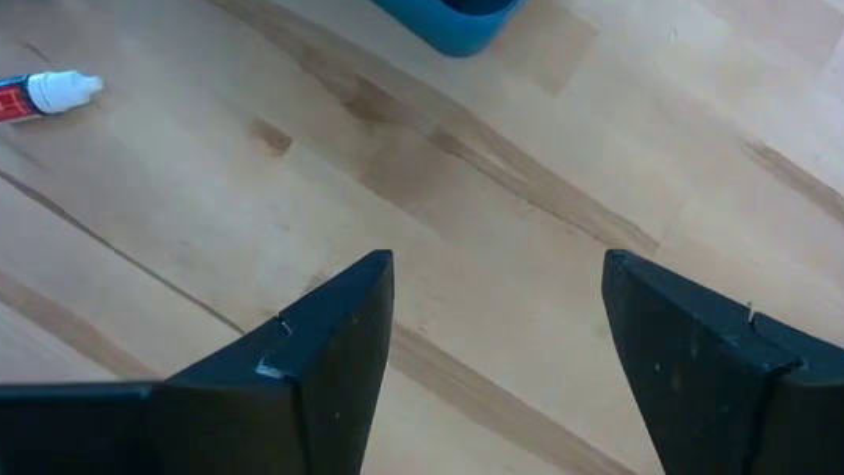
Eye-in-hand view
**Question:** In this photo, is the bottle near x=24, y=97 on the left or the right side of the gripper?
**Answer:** left

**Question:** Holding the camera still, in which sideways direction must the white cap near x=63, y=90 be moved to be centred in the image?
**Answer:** right

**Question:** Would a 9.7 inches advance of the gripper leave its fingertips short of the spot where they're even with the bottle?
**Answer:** No.

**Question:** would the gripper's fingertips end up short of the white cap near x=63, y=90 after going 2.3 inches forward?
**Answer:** Yes.

